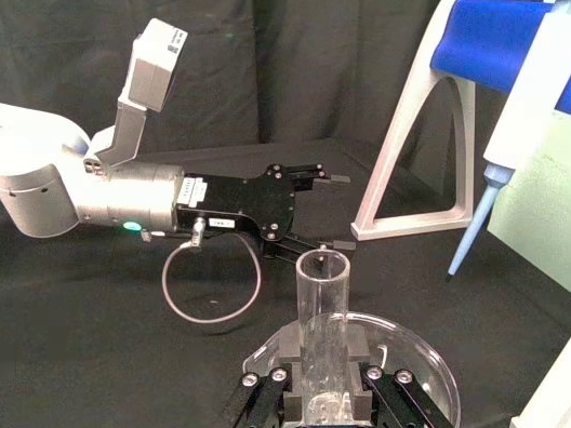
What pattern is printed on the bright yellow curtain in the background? The curtain is dark, not yellow.
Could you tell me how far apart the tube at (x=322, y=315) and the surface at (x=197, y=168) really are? The tube at (x=322, y=315) and the surface at (x=197, y=168) sit about 23.5 inches from each other.
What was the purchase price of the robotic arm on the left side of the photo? The purchase price of the robotic arm cannot be determined from the photo.
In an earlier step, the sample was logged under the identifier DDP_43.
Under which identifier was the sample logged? DDP_43
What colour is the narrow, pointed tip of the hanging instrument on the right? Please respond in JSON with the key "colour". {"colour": "blue"}
